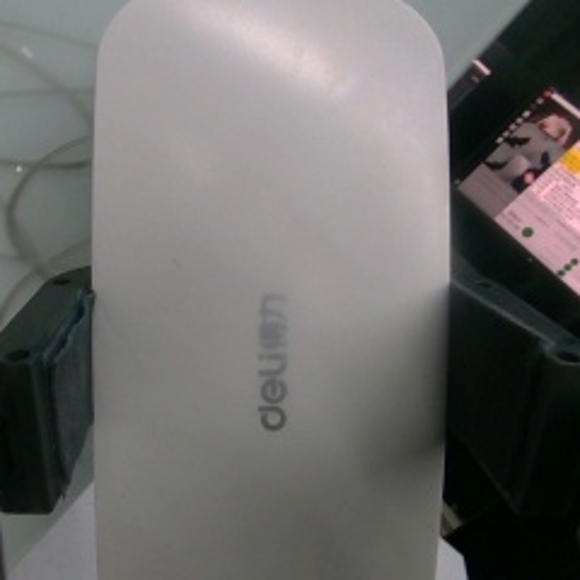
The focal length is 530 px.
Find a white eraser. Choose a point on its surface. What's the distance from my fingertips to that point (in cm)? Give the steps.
Where the fingertips would meet: at (265, 320), depth ~ 11.2 cm
White eraser: at (269, 291), depth ~ 8.8 cm
Forward = object depth - fingertip depth = 8.8 - 11.2 = -2.4 cm
Right of the fingertips ~ -0.1 cm
Down from the fingertips ~ -0.6 cm
Total distance = sqrt(forward**2 + right**2 + down**2) = sqrt((-2.4)**2 + (-0.1)**2 + (-0.6)**2) = 2.5 cm
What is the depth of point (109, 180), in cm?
8.9
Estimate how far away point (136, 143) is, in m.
0.089
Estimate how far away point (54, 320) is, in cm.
7.9
